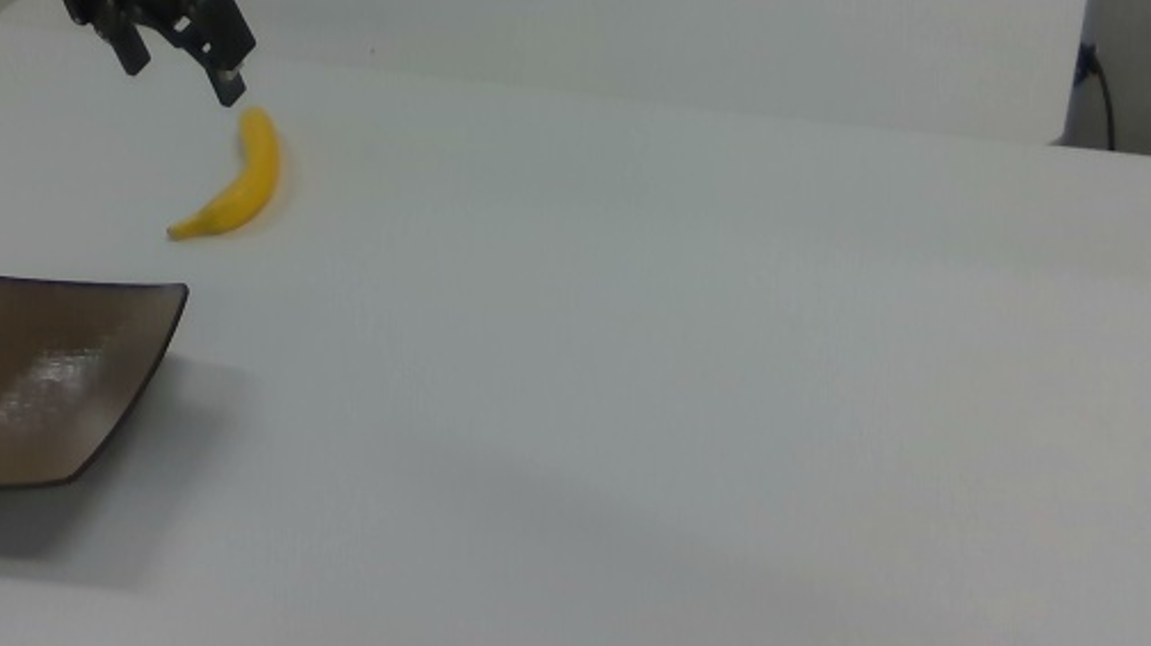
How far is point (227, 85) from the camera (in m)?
0.94
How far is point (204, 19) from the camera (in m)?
0.88
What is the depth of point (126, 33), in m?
0.99
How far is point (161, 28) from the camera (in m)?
0.91
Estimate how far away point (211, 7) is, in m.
0.89
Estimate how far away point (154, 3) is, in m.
0.91
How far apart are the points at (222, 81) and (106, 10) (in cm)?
9.2
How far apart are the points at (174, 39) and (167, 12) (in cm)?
1.9
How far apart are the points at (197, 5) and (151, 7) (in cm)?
4.8
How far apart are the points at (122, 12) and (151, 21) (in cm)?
3.9
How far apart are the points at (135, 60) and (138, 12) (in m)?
0.10
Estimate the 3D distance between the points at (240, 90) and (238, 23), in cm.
6.2
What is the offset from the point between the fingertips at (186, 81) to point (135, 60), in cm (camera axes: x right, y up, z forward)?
-3.9, 1.6, 1.6
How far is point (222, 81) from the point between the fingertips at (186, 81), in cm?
5.6
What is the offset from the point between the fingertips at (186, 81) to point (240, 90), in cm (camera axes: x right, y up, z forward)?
4.4, -0.8, -3.4
